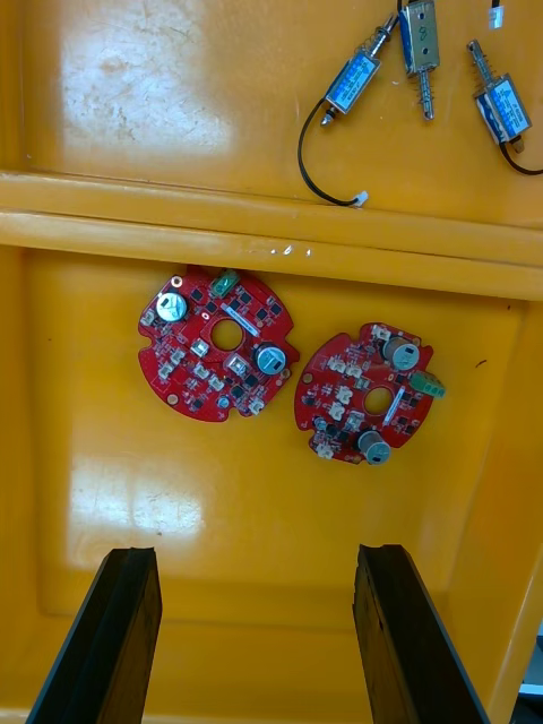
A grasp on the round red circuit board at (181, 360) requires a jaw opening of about 9 centimetres.
